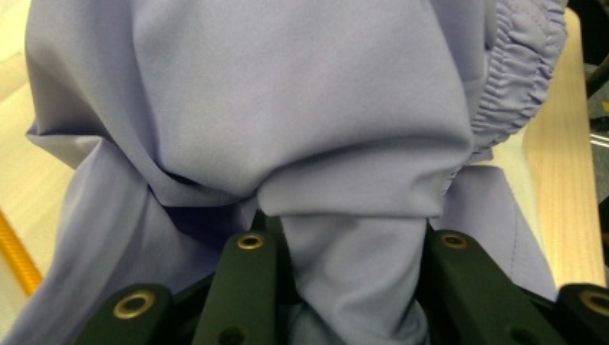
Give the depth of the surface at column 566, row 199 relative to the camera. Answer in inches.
7.3 in
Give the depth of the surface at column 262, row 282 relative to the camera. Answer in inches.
2.4 in
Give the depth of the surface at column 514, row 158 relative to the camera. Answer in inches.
7.7 in
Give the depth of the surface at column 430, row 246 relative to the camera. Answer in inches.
2.9 in
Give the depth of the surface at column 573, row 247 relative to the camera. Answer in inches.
6.7 in
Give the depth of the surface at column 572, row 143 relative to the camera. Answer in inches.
8.3 in
